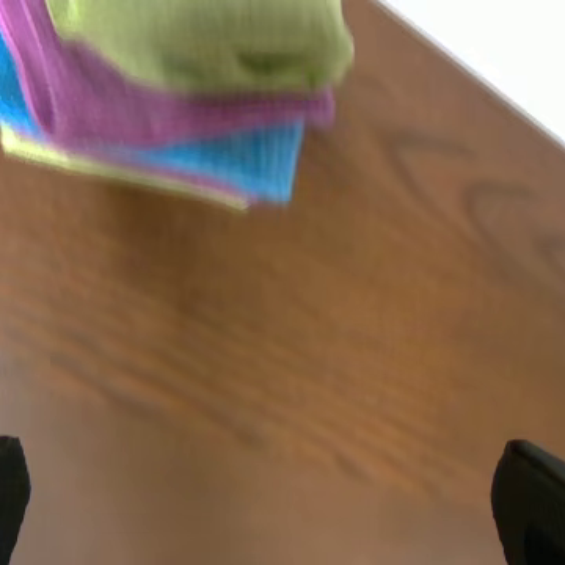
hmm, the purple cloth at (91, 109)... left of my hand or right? left
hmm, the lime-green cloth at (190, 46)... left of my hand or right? left
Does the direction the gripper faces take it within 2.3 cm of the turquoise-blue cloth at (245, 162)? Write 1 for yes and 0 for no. 1
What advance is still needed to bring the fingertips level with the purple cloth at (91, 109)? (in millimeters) ~142 mm
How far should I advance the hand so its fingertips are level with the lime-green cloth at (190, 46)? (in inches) ~5.9 in
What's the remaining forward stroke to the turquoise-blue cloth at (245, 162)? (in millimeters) ~194 mm
